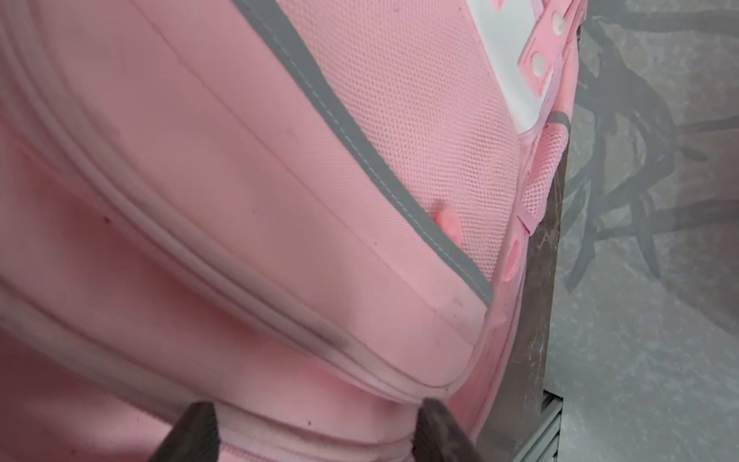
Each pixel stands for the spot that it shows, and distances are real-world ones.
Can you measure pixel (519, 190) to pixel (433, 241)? 0.09 meters
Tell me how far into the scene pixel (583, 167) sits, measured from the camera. 0.60 meters
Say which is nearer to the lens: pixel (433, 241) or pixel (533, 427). pixel (433, 241)
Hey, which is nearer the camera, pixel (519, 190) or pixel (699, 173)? pixel (519, 190)
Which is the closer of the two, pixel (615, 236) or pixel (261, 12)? pixel (261, 12)
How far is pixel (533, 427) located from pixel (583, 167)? 0.32 meters
